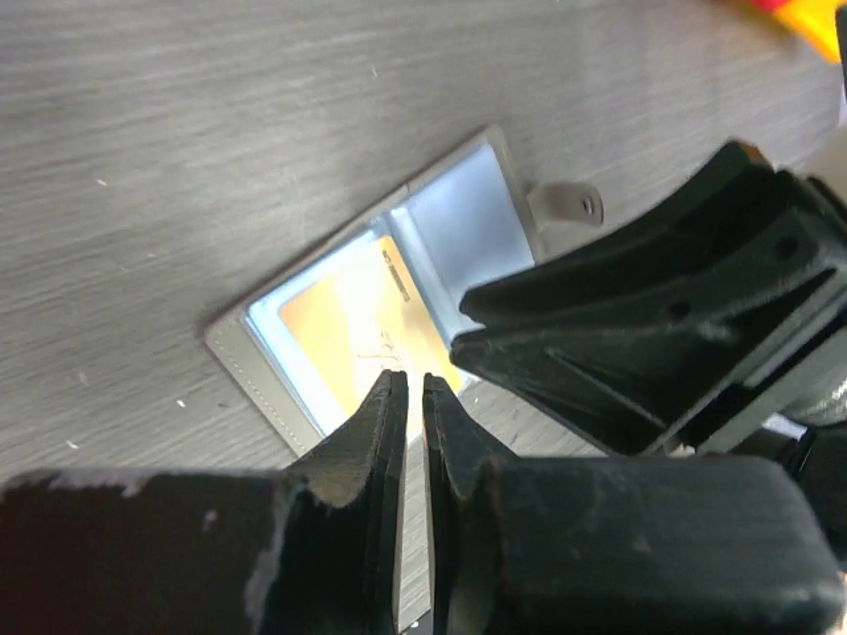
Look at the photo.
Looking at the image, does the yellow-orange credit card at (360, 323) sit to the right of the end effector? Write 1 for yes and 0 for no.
0
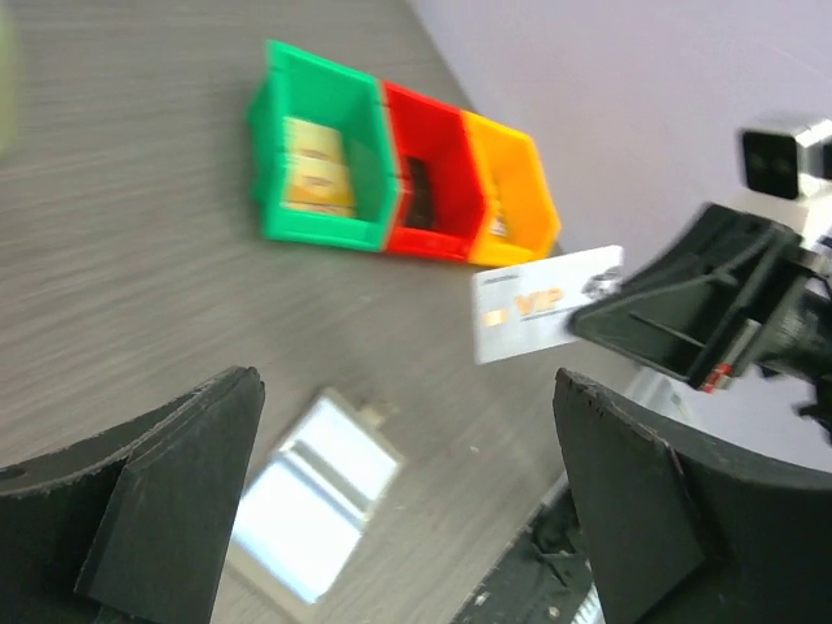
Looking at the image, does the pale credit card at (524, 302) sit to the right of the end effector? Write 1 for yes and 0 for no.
1
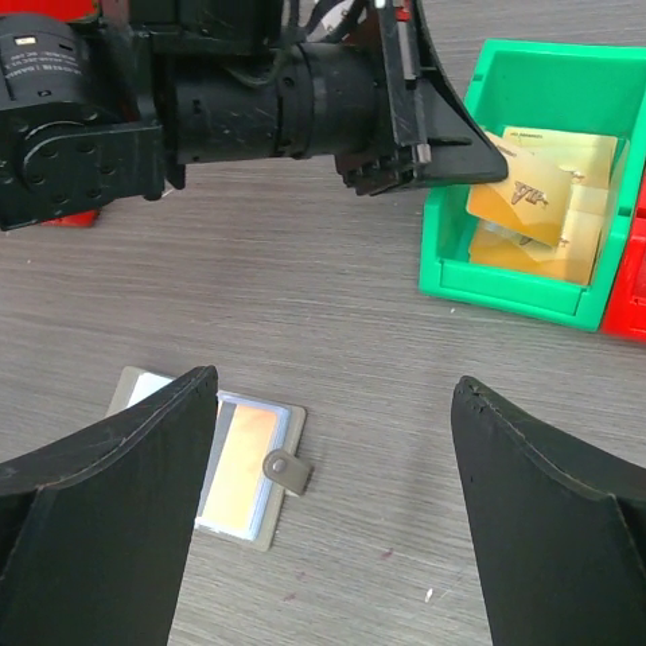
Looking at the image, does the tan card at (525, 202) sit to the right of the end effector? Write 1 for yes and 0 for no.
1
